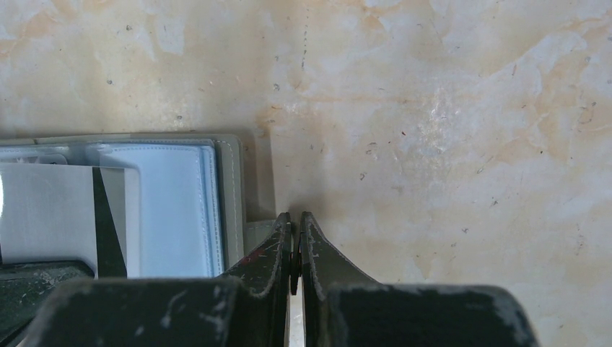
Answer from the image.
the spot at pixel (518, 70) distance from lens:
12.7 cm
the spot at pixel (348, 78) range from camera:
13.4 cm
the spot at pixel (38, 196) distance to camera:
14.2 cm
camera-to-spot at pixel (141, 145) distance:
13.6 cm
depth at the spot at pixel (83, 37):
14.0 cm
